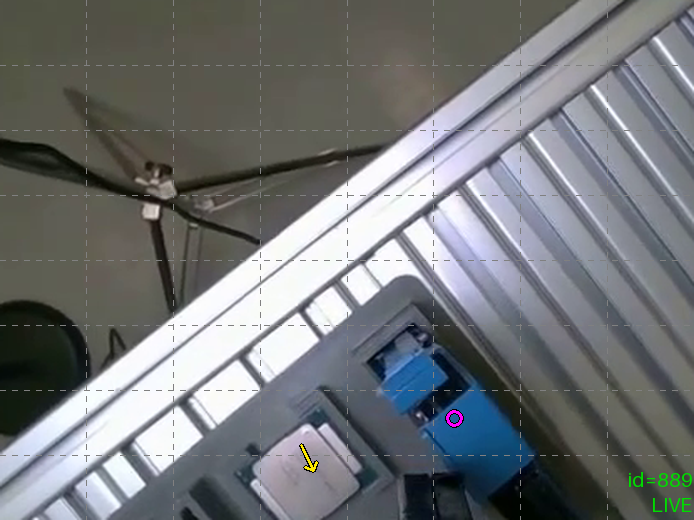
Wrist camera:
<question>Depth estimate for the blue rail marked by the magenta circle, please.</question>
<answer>About 182 millimeters.</answer>
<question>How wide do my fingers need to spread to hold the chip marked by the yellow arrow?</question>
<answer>Somewhere near 43 millimeters.</answer>
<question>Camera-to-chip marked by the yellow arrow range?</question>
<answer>That's 319 millimeters.</answer>
